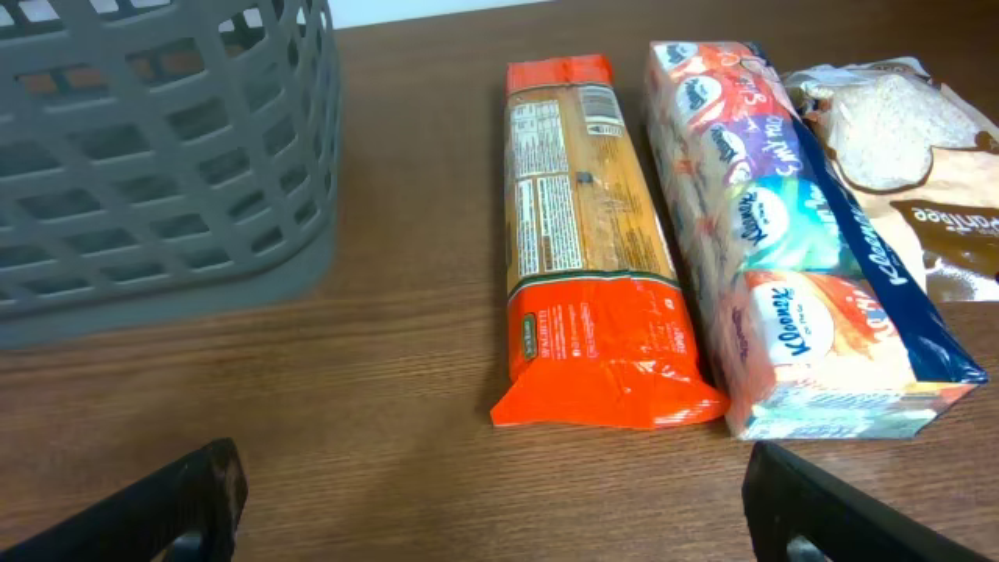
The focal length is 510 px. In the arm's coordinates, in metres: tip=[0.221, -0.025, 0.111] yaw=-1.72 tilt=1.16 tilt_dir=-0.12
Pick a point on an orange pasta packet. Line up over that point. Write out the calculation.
Orange pasta packet: at (604, 372)
Spot straight below the gripper: below the image
Offset right in the image ≈ 0.039 m
Offset up in the image ≈ 0.076 m
Image right, in the arm's axes = (cos(yaw), sin(yaw)) = (cos(-1.72), sin(-1.72)) = (-0.149, -0.989)
Image up, in the arm's axes = (-sin(yaw), cos(yaw)) = (0.989, -0.149)
Move = offset right · image right + offset up · image up = 0.039 · (-0.149, -0.989) + 0.076 · (0.989, -0.149) = (0.069, -0.050) m
Target = tip + move = (0.221, -0.025) + (0.069, -0.050) = (0.290, -0.075) m
Length of the move = √(0.069² + (-0.050)²) = 0.085 m
Lined up before the move (within 0.02 m)? 0.085 ≥ 0.02, so no
